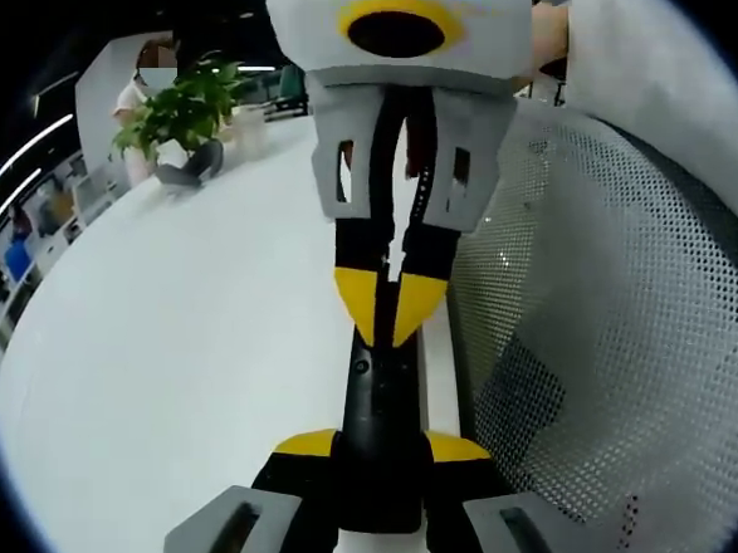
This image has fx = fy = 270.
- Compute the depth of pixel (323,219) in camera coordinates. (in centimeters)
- 29.8 centimeters
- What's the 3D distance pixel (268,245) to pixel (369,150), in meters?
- 0.191 meters
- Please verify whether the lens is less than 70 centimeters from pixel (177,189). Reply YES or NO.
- YES
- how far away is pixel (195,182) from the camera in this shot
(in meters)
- 0.436 meters
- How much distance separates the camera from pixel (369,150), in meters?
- 0.106 meters
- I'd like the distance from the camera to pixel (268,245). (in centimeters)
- 26.5 centimeters
